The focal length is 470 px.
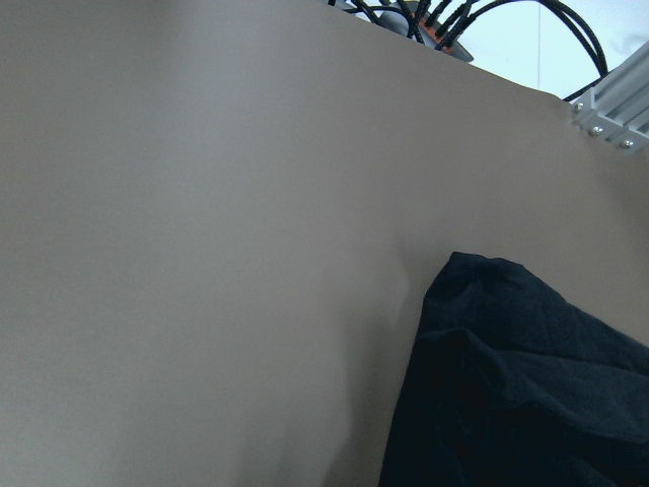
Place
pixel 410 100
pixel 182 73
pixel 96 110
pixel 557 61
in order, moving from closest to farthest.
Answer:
pixel 96 110, pixel 182 73, pixel 410 100, pixel 557 61

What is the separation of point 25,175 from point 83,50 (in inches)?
4.06

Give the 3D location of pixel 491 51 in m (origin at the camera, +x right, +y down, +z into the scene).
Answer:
(0.190, -0.223, 0.540)

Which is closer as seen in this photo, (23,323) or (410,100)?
(23,323)

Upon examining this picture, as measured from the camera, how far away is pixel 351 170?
340mm

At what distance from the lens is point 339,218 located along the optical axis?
321mm

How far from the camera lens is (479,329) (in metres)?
0.309

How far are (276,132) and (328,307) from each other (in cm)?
13.2

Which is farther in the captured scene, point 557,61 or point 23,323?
point 557,61

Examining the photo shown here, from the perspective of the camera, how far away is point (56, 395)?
9.15 inches

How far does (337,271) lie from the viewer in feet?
0.999

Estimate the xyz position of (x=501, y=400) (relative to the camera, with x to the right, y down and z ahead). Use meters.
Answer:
(0.101, 0.088, 0.270)

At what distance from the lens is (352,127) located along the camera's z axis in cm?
35.8

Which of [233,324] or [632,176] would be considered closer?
[233,324]

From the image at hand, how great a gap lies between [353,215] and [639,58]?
0.841ft

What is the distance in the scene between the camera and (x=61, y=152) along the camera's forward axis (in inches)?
11.22

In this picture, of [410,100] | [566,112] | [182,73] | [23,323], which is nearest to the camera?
[23,323]

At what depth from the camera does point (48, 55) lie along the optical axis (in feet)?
1.016

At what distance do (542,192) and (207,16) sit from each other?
0.297 meters

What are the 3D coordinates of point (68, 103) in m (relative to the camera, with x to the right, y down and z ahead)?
(-0.163, -0.091, 0.300)

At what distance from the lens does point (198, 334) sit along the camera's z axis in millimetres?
264

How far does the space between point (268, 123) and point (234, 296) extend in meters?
0.132

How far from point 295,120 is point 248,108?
34mm
